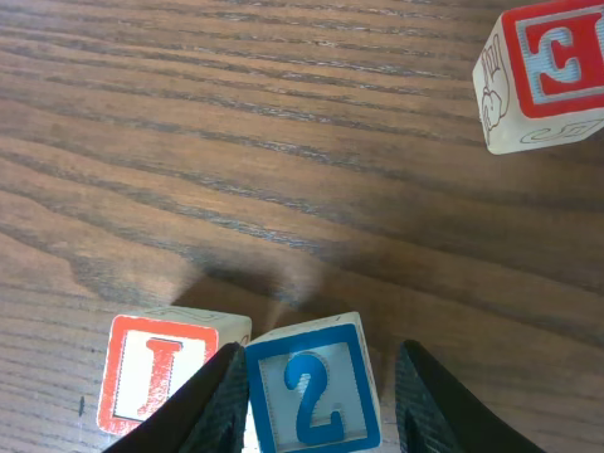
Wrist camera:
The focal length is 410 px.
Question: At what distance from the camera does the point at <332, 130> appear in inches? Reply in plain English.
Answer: It's 5.4 inches away.

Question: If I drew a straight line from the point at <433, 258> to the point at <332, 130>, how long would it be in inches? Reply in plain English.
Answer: Approximately 2.1 inches.

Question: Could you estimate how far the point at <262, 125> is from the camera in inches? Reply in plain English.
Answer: Around 5.5 inches.

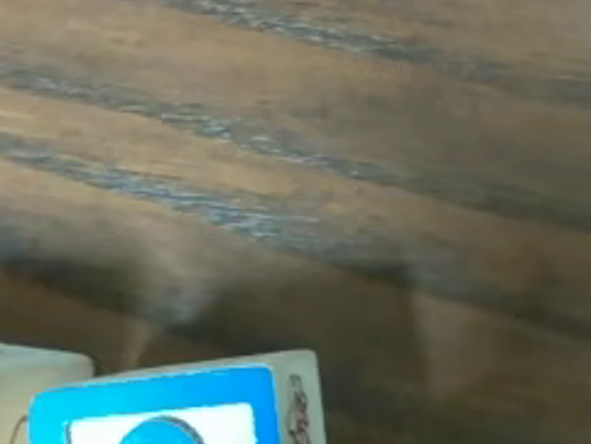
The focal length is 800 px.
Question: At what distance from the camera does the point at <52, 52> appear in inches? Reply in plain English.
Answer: It's 5.1 inches away.

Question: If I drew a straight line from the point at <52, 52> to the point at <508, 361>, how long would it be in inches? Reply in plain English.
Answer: Approximately 3.3 inches.

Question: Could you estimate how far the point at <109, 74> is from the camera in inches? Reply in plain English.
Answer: Around 5.0 inches.

